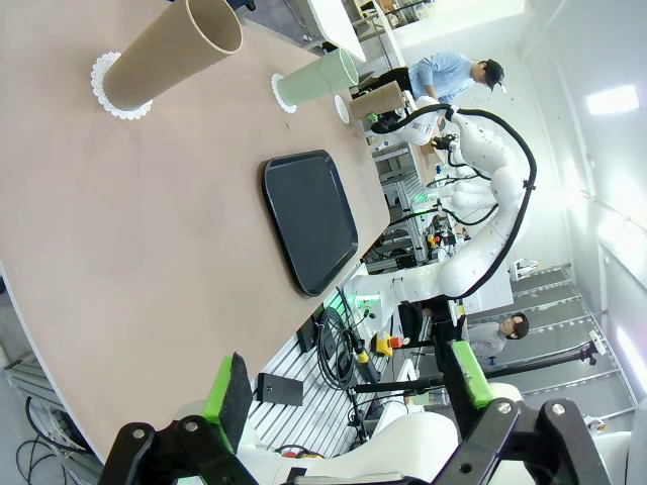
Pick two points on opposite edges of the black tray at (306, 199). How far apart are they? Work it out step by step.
Physical span ≈ 26.5 cm
Edges: (291, 155), (332, 278)
Span in the image = √((332 - 291)² + (278 - 155)²) = 130 px
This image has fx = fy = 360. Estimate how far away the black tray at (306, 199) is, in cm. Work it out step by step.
Depth = focal length × physical span / span in the image = 360 × 26.5 / 130 = 73.4 cm
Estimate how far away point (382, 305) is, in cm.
117.9
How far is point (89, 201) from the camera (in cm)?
31.4
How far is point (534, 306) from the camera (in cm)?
456.1
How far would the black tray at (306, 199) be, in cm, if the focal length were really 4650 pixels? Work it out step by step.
Depth = focal length × physical span / span in the image = 4650 × 26.5 / 130 = 947.9 cm
